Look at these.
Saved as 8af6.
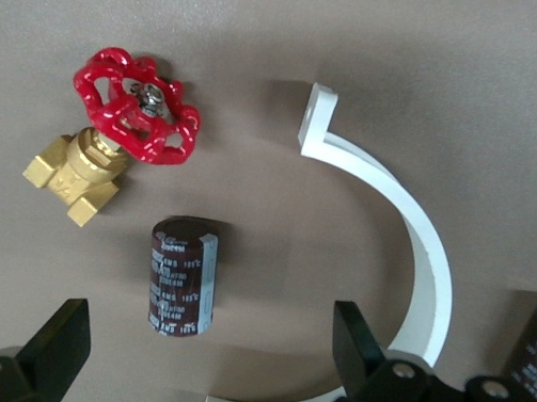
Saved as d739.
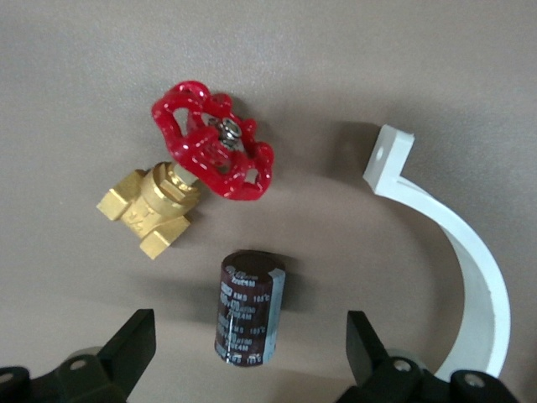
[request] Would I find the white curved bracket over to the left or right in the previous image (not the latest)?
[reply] right
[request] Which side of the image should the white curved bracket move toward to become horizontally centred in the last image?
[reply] left
